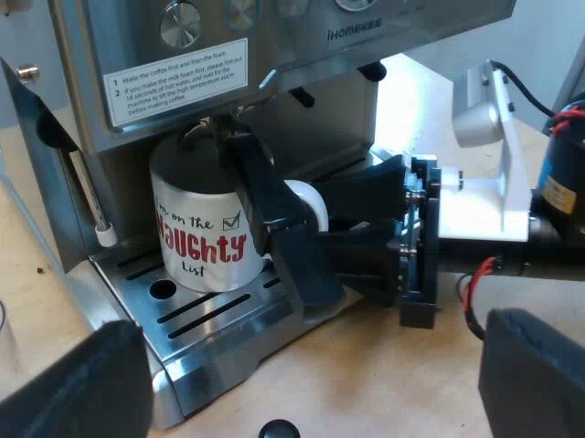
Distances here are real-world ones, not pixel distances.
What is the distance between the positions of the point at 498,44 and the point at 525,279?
1061 mm

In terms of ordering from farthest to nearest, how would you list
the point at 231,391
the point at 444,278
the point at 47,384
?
the point at 444,278 > the point at 231,391 > the point at 47,384

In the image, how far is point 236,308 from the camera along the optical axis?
395 millimetres

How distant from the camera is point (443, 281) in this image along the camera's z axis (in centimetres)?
50.8

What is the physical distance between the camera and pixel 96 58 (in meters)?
0.213

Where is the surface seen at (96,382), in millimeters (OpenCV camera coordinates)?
(-34, 25, 93)

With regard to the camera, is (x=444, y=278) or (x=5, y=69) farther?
(x=444, y=278)

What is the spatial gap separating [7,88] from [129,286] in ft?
0.497

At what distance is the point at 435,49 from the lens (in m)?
1.488

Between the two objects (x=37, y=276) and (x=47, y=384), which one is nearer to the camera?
(x=47, y=384)

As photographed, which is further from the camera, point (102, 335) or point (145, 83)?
point (145, 83)

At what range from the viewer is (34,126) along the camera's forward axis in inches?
13.46

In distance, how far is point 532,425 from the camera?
0.323ft

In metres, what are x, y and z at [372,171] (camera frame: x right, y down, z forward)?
(0.053, -0.045, 0.403)

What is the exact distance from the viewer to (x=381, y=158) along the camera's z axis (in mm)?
542

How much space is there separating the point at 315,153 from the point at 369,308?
151 mm

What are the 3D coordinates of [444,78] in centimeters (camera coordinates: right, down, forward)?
(20.4, -21.7, 78.4)

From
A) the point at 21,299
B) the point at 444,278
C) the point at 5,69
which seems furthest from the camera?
the point at 444,278

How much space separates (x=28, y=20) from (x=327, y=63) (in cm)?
14.2

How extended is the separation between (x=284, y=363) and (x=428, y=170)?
0.603 feet

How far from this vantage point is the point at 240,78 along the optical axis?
262mm

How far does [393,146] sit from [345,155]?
139mm

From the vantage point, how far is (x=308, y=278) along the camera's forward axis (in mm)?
241
